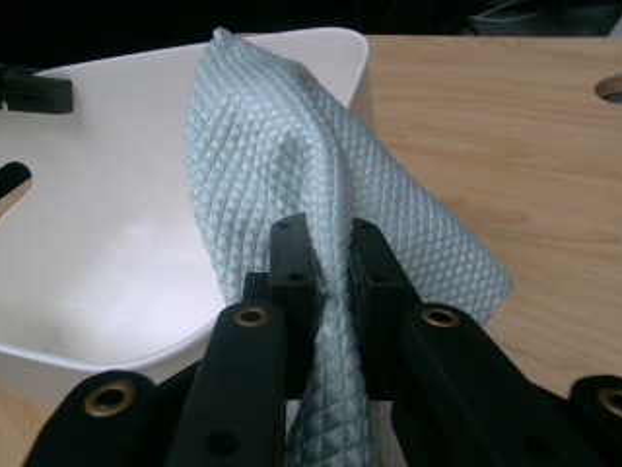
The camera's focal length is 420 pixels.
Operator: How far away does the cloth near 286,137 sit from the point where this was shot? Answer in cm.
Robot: About 12 cm.
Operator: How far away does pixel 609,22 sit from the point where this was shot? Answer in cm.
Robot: About 160 cm.
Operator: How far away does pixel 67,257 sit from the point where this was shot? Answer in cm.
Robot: About 31 cm.
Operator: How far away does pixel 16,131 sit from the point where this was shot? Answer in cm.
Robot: About 27 cm.
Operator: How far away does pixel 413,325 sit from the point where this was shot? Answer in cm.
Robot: About 7 cm.
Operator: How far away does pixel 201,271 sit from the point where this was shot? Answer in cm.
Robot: About 31 cm.
